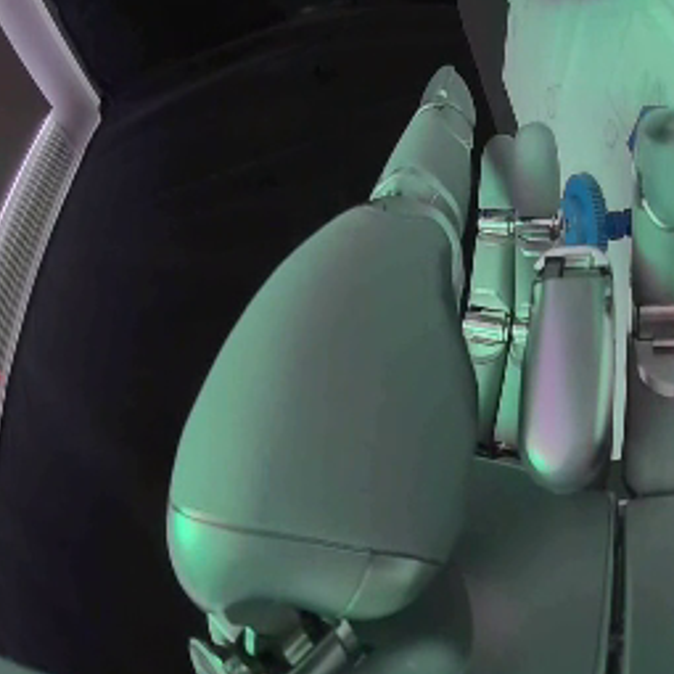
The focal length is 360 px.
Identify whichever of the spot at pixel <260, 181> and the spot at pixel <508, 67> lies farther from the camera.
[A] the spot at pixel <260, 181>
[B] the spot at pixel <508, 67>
A
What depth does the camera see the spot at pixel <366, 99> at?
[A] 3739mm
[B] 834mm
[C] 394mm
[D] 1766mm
B
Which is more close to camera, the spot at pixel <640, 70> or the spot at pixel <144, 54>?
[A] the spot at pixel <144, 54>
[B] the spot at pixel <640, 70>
B
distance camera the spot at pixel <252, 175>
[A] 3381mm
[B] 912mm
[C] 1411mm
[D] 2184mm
B
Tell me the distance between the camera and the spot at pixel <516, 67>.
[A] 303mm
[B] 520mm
A
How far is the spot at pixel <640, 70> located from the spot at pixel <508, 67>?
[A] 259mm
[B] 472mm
A
